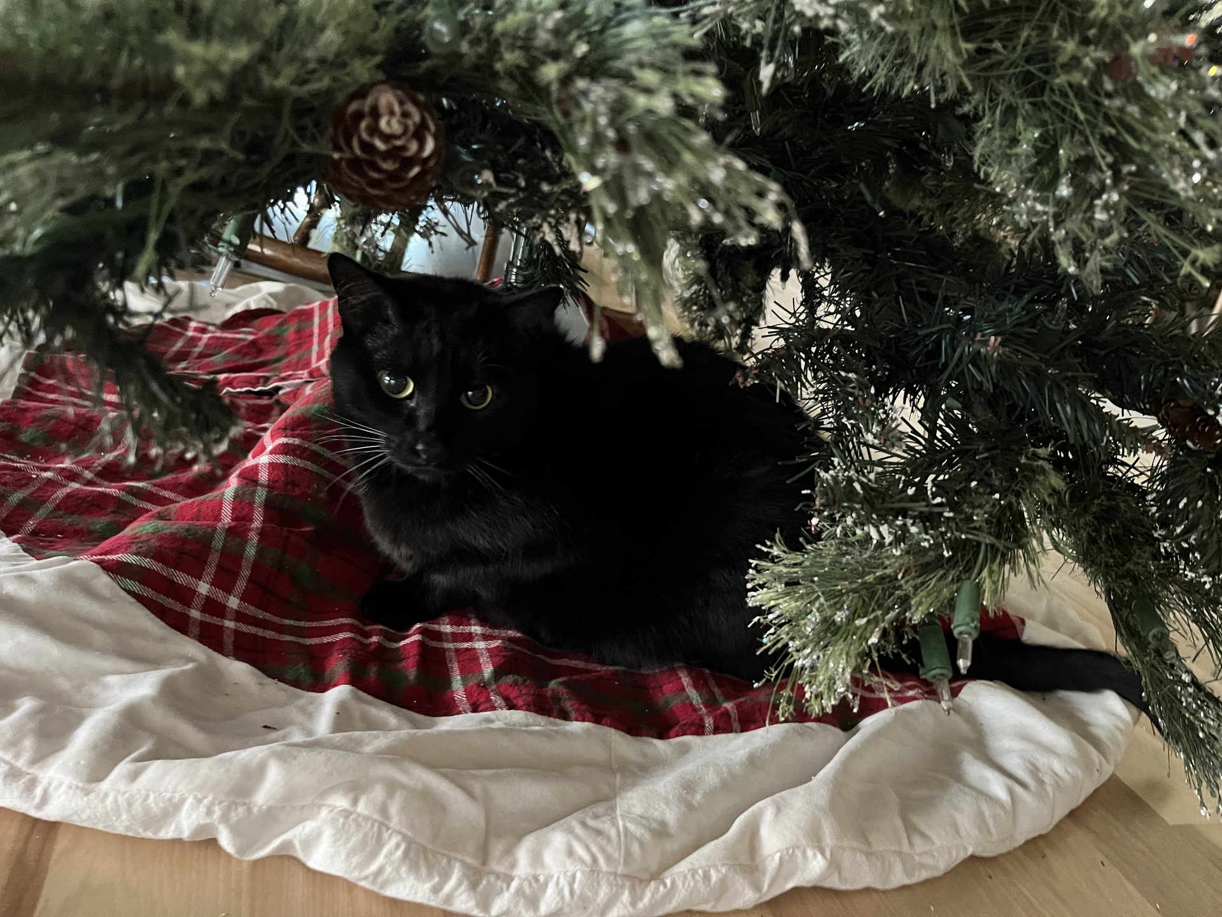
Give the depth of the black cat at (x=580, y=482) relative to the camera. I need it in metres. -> 0.628 metres.
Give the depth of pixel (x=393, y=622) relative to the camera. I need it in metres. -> 0.660 metres.
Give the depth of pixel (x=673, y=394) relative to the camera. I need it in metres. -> 0.657 metres.
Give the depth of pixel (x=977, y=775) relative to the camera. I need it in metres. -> 0.566 metres.
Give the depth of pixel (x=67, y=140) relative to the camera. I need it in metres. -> 0.328 metres.
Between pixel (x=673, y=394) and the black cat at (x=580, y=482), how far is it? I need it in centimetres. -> Approximately 9.0 centimetres.
